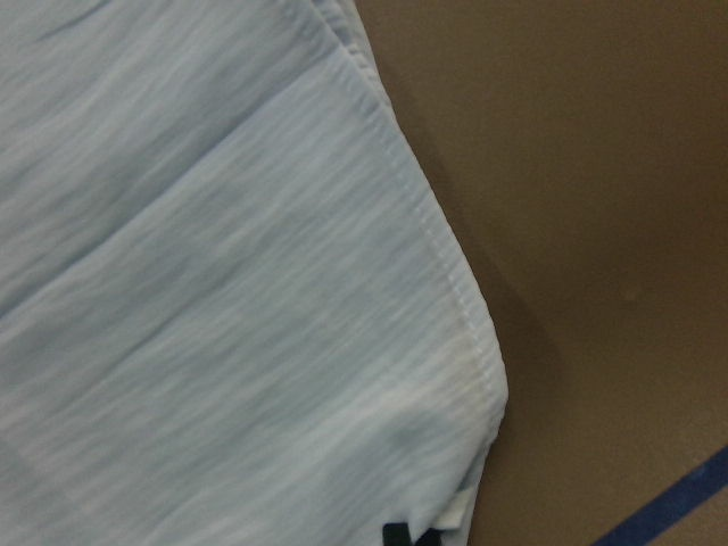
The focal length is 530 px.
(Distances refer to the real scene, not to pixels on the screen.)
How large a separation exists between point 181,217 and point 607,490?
15.1cm

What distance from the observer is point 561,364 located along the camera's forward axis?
0.158m

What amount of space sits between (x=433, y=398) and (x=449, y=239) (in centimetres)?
4.7

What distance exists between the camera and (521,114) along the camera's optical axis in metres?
0.159

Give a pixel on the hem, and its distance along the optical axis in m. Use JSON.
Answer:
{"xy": [484, 342], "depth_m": 0.155}

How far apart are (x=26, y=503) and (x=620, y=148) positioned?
20.7 centimetres

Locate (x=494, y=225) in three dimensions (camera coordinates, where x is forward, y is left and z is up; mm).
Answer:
(159, -39, 14)

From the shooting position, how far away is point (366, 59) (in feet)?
0.520

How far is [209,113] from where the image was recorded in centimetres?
15.7

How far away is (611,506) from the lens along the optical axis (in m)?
0.157

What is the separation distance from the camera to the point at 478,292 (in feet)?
0.514

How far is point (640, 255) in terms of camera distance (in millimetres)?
158

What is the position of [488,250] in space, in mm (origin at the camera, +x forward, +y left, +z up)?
(158, -37, 6)

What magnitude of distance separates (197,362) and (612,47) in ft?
0.516

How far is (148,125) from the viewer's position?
0.157 metres
